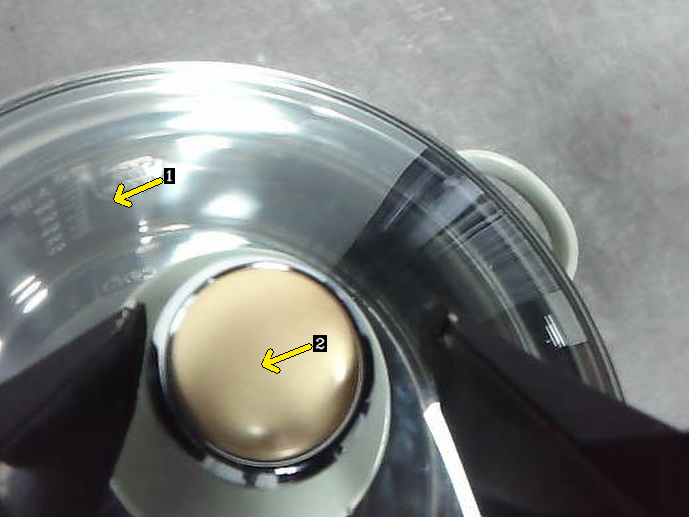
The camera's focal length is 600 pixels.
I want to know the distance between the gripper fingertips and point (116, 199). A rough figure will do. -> 0.11 m.
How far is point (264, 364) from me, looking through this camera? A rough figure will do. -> 0.12 m.
